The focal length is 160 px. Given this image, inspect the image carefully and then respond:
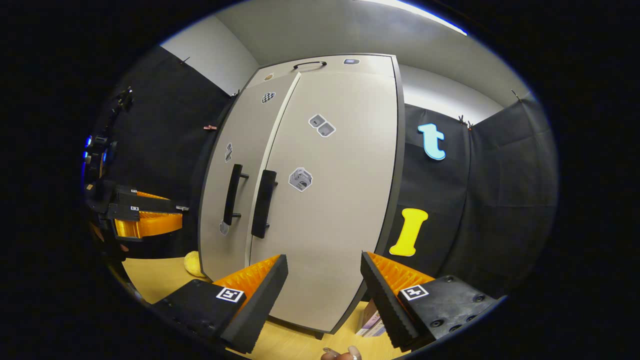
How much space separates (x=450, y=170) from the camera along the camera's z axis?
0.700 meters

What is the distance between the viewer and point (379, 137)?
0.936ft

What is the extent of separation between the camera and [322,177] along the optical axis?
304mm

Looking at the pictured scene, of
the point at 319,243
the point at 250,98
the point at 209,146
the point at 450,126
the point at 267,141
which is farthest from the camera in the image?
the point at 209,146

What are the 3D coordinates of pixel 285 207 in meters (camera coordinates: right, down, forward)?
(-0.072, 0.055, 0.316)

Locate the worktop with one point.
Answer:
[154,280]

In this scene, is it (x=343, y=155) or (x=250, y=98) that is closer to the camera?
(x=343, y=155)

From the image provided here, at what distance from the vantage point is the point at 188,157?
0.802 m

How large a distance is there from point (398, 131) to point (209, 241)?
24.20 inches

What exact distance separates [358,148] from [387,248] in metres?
0.718

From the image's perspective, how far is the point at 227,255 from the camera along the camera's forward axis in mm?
349

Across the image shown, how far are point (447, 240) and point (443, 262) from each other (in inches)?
6.54

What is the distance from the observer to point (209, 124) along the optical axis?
0.923 m

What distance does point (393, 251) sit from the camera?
73.4 cm

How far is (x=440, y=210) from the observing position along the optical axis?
2.272ft

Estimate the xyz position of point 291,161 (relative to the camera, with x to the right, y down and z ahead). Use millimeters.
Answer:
(-63, -54, 327)

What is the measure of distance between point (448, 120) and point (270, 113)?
3.550 feet

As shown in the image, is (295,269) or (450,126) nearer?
(295,269)
